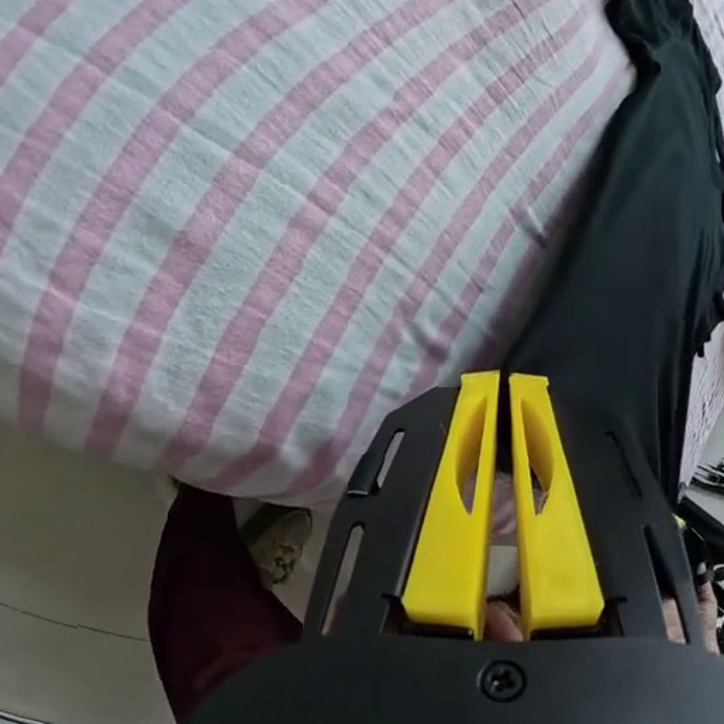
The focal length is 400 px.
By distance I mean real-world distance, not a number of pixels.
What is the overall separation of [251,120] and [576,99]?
288 mm

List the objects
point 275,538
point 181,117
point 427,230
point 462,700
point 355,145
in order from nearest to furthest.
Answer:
1. point 462,700
2. point 181,117
3. point 355,145
4. point 427,230
5. point 275,538

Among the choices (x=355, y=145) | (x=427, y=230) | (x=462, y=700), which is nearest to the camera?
(x=462, y=700)

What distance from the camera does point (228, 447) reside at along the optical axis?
0.709 ft

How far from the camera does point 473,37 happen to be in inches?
8.71

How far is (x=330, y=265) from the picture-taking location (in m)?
0.212

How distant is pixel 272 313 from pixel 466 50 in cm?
21.9

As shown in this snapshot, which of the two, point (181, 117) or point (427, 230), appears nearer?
point (181, 117)

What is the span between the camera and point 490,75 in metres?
0.237

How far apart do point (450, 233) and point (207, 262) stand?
152 millimetres

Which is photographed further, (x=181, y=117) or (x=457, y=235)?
(x=457, y=235)

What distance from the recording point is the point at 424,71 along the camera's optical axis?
213mm

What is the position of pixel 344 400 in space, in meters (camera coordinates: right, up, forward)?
(-0.011, -0.022, 0.239)

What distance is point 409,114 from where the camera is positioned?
215 millimetres

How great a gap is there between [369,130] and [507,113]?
0.126 meters

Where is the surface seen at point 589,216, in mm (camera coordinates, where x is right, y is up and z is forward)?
(203, 142, 314)

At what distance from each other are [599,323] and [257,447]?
35.1 cm

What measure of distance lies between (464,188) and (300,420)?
0.181 metres

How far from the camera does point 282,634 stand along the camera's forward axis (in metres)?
0.521

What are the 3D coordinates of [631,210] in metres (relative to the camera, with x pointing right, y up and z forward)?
(0.286, 0.176, 0.351)

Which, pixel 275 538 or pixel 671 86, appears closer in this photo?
pixel 671 86

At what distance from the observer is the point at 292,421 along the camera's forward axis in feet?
0.742

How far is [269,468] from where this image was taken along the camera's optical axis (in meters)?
0.237
